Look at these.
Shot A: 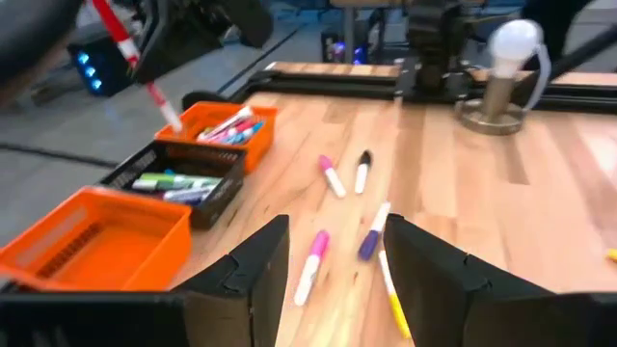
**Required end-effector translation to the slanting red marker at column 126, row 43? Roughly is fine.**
left 7 inches; up 3 inches; forward 7 inches

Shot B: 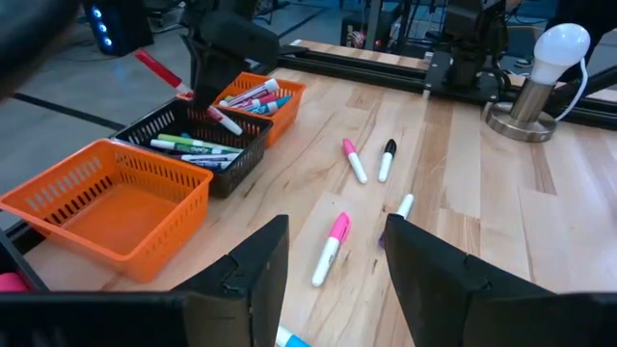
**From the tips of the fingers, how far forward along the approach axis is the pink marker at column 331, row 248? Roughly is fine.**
approx. 6 inches

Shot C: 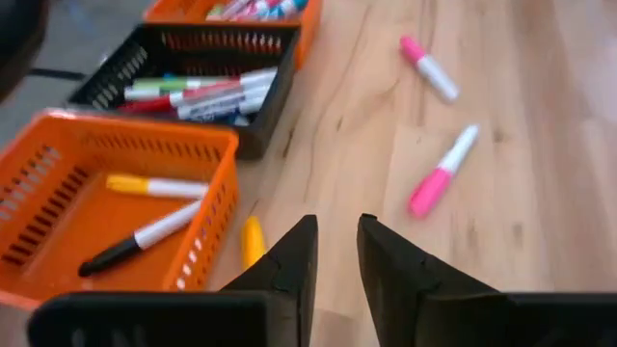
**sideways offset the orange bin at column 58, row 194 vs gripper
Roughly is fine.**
left 8 inches

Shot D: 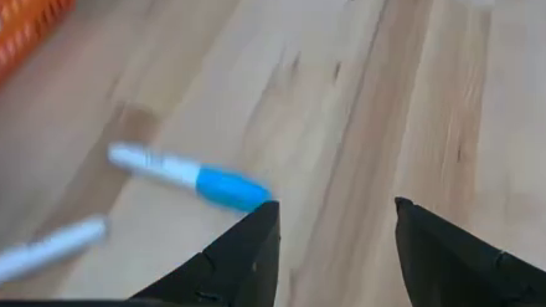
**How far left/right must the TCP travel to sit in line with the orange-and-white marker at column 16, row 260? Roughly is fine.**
left 6 inches

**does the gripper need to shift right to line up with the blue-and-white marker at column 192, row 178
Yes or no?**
no

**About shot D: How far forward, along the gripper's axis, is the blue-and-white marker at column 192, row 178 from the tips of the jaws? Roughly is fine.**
approx. 4 inches

